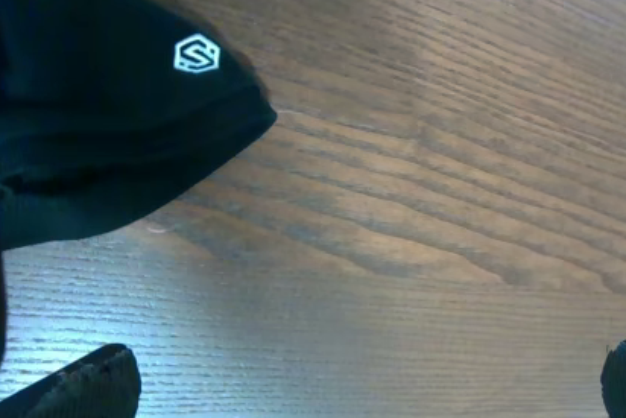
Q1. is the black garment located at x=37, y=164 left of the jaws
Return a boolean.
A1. true

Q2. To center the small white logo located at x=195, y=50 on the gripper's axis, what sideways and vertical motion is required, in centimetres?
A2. left 7.1 cm, up 3.7 cm

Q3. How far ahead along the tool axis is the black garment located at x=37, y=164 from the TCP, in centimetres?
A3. 8.6 cm

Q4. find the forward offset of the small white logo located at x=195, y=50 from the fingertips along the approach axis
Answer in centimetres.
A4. 13.2 cm

